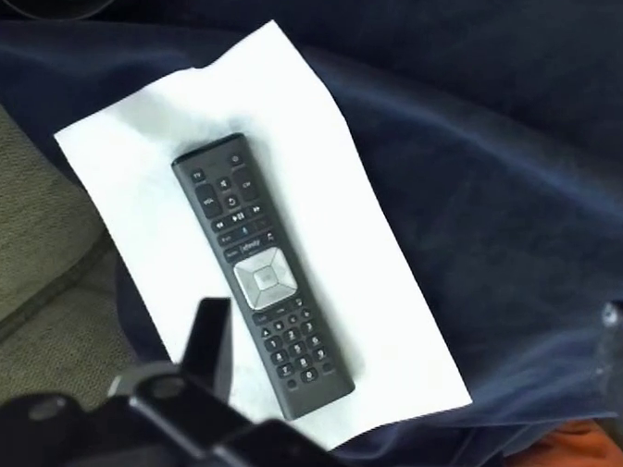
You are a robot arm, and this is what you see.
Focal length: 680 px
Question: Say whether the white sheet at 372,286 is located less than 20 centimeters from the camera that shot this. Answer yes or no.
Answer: no

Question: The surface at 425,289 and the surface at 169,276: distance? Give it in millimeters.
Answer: 169 millimeters

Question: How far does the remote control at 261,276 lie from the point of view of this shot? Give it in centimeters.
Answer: 44.0 centimeters

